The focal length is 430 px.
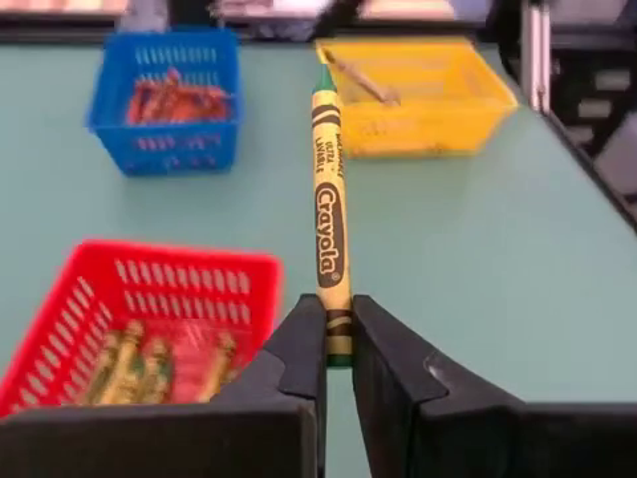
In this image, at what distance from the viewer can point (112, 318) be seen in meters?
0.266

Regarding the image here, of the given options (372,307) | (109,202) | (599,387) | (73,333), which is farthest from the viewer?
(109,202)

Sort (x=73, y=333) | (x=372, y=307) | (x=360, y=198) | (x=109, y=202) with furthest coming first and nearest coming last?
1. (x=360, y=198)
2. (x=109, y=202)
3. (x=73, y=333)
4. (x=372, y=307)

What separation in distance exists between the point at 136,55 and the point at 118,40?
0.024 meters

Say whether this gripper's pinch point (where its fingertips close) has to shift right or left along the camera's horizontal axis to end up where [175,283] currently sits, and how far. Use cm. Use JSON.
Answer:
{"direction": "left", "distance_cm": 9.2}

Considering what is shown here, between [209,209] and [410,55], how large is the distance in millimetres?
263

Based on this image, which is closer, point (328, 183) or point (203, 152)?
point (328, 183)

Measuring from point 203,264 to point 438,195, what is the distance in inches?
9.60

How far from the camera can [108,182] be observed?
1.156ft

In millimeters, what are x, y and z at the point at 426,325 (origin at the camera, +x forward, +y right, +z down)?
(307, 76, 62)

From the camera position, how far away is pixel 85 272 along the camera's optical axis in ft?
0.789

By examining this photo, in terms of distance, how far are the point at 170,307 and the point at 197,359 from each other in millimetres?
37

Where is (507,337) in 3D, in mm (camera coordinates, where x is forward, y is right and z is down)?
(304, 132, 69)

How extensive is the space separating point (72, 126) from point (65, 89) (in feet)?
0.212

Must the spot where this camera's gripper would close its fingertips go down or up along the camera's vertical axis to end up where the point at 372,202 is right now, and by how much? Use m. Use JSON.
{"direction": "up", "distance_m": 0.053}

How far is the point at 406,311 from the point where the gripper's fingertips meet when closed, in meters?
0.216

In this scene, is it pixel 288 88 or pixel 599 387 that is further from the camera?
pixel 288 88

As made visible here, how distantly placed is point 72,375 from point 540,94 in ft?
1.707

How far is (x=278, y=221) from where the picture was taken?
34.6cm

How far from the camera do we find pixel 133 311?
0.888 feet

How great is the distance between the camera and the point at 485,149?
1.517 feet

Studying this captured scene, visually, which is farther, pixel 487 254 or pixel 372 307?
pixel 487 254

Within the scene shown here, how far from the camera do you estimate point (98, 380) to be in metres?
0.244

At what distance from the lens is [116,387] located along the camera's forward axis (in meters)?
0.242

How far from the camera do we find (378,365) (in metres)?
0.074

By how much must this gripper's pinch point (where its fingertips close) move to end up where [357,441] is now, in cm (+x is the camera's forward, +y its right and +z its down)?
(13.8, 1.7, 9.7)

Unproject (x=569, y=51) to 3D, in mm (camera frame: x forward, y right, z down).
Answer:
(529, 302, -226)
